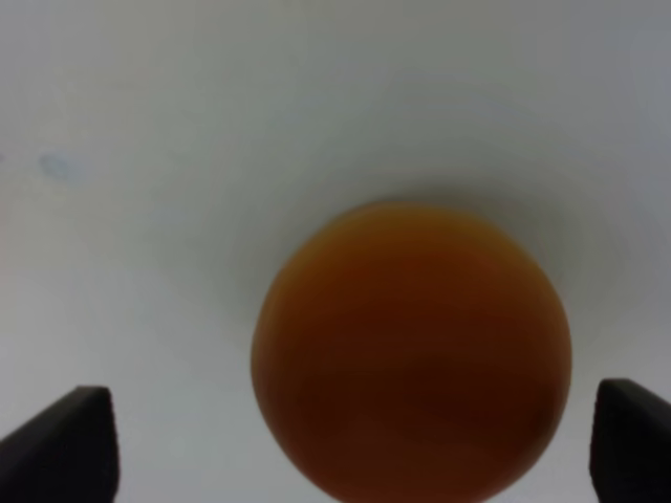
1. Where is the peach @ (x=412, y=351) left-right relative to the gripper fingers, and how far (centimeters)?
Right: 1.4 cm
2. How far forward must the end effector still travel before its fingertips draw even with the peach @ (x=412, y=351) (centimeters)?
Around 1.8 cm
